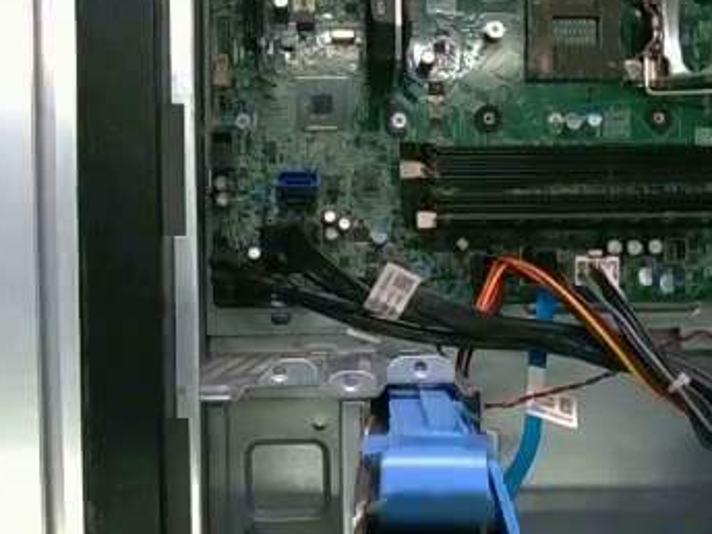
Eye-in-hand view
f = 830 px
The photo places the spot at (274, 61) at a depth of 35.4 cm.
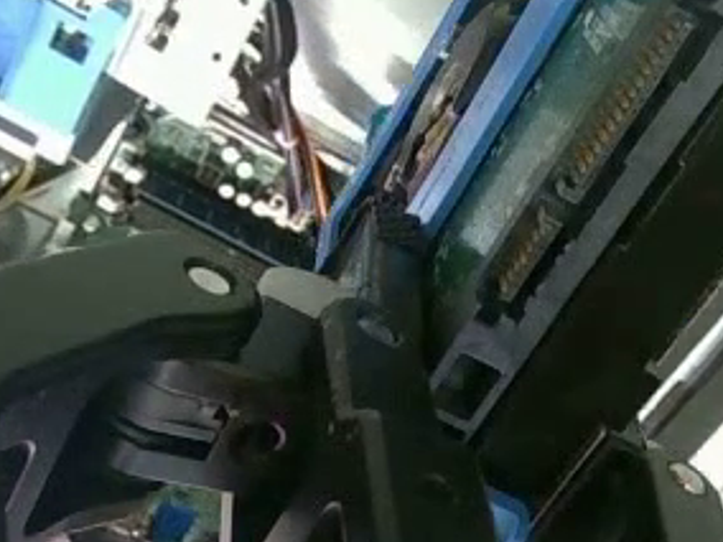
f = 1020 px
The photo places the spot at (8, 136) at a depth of 33.7 cm.
